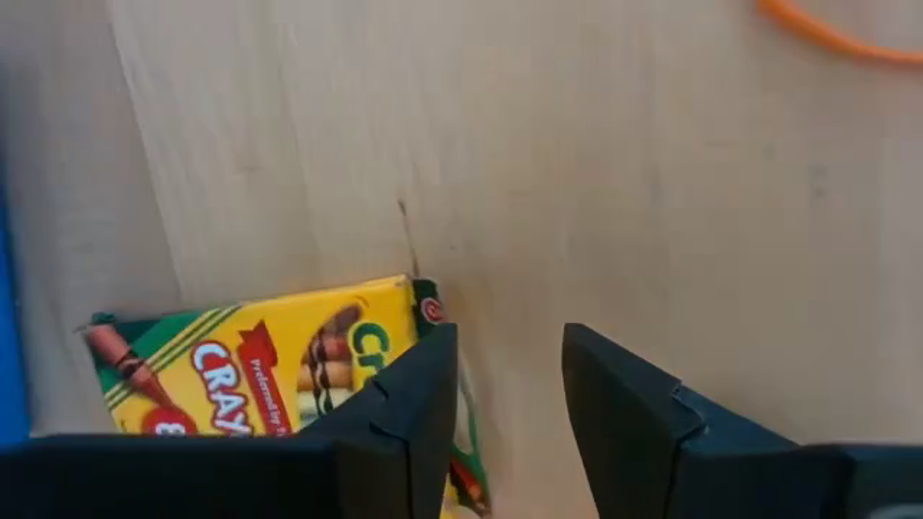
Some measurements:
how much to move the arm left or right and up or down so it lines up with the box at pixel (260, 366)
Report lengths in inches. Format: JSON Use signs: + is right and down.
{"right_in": -3, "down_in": 1}
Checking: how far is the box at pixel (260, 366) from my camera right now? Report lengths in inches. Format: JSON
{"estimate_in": 5}
